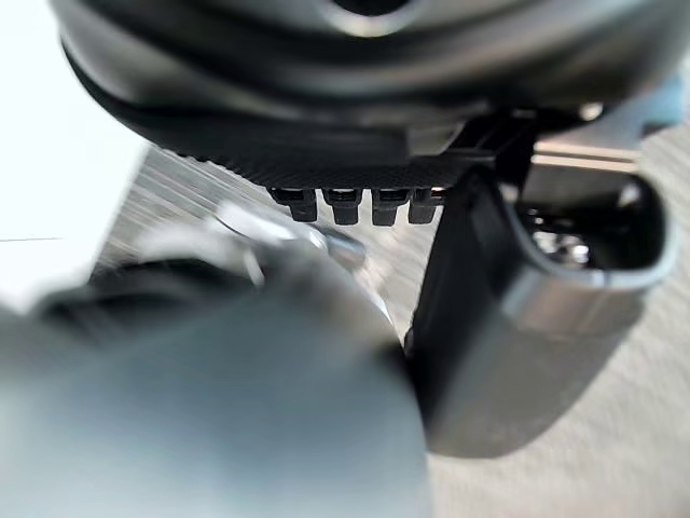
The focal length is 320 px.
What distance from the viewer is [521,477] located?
2.430 feet

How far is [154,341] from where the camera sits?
0.225 ft

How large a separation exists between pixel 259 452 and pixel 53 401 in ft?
0.14

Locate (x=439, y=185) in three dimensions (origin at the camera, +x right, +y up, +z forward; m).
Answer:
(0.019, 0.021, 0.075)

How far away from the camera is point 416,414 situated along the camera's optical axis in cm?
9.1

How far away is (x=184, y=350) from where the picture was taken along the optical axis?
69mm

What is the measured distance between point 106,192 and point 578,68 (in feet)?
2.32

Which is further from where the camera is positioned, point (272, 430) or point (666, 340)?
point (666, 340)

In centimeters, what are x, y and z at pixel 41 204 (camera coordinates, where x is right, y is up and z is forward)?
(-45.2, 10.1, 45.9)

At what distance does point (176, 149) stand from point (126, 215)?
745 mm

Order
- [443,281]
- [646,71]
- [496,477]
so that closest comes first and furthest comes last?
[646,71] → [443,281] → [496,477]

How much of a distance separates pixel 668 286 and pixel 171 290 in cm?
85.9

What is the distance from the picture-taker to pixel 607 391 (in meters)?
0.69

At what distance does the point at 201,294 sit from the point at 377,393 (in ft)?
0.19

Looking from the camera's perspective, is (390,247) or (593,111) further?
(390,247)

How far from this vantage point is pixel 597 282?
46 mm

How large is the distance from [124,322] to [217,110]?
0.168 feet

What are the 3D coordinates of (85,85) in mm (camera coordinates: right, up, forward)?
(-44, 31, 52)

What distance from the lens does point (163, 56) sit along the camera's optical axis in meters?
0.04

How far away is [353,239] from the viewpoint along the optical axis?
639 mm

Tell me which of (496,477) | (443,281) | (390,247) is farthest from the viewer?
(496,477)

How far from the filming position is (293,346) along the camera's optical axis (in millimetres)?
108

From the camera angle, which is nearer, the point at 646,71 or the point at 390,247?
the point at 646,71
